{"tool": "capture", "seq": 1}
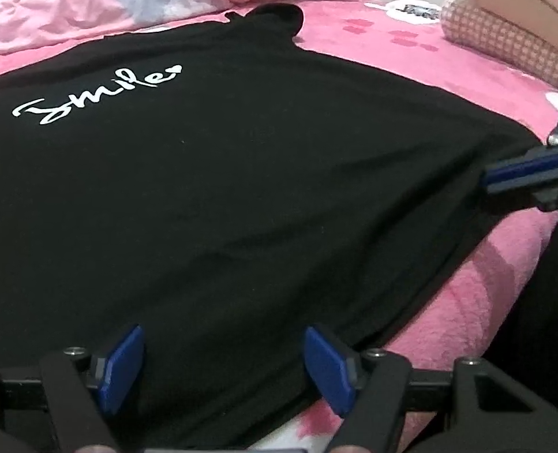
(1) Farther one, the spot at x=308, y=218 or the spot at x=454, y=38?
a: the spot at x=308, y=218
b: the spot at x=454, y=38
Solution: b: the spot at x=454, y=38
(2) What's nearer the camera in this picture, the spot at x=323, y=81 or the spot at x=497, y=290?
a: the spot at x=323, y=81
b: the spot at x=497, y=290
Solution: b: the spot at x=497, y=290
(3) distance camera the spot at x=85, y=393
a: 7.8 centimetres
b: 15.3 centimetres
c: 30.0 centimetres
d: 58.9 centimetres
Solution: a: 7.8 centimetres
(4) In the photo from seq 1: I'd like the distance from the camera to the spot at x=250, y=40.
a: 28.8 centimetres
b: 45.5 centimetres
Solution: b: 45.5 centimetres
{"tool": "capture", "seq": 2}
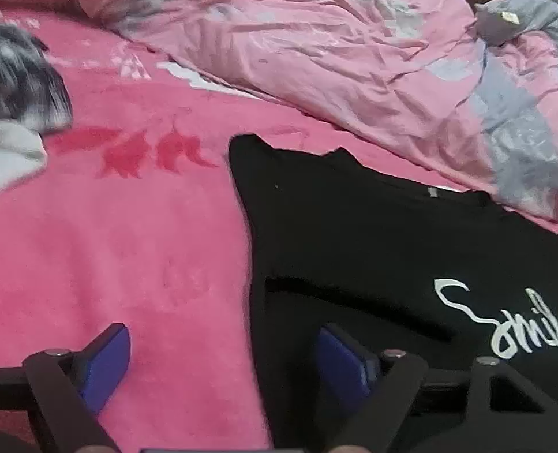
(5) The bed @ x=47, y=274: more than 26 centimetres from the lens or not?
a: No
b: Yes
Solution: a: No
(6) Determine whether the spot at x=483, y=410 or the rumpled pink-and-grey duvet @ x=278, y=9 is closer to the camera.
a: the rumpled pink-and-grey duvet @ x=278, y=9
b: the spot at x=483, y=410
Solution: b: the spot at x=483, y=410
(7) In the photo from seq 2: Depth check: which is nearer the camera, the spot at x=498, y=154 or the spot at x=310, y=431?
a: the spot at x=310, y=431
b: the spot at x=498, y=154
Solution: a: the spot at x=310, y=431
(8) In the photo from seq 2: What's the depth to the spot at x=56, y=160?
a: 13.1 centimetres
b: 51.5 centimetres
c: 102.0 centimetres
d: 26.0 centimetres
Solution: d: 26.0 centimetres
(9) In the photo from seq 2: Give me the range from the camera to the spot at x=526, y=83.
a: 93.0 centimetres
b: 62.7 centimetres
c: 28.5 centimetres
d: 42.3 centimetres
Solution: b: 62.7 centimetres
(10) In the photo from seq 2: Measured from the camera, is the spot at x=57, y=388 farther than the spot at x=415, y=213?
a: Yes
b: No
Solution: b: No
